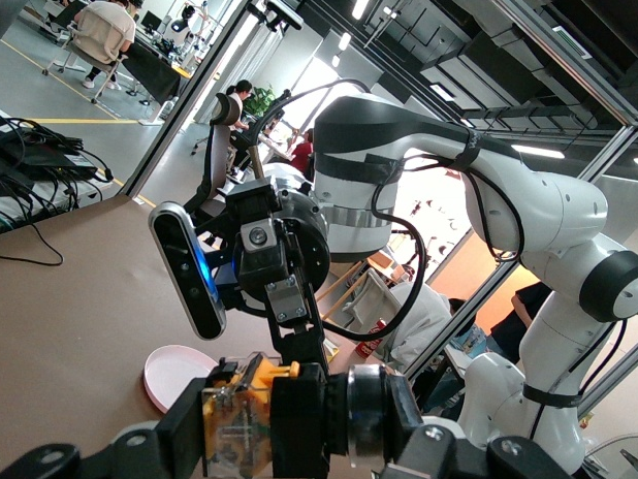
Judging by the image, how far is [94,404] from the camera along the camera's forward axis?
0.630 m

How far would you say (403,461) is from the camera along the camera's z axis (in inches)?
3.77

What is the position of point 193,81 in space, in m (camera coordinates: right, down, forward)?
(-0.393, -0.497, 1.257)

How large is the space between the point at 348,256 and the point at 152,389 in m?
0.495

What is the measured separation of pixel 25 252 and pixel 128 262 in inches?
9.39

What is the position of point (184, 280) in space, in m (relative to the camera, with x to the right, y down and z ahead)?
(-0.093, 0.028, 0.277)

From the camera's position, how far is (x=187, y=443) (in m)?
0.130

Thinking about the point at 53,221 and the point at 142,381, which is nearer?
the point at 142,381

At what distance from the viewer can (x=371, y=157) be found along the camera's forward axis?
0.401m

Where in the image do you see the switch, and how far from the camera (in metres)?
(238, 428), 0.134 metres

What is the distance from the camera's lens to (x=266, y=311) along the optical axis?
296 millimetres

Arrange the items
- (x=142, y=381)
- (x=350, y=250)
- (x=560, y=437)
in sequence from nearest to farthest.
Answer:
(x=350, y=250) < (x=560, y=437) < (x=142, y=381)

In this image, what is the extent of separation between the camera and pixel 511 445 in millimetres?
101

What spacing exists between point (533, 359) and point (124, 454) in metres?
0.716

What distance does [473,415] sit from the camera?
79.7 centimetres

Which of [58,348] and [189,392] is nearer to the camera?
[189,392]

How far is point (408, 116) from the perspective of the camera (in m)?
0.406
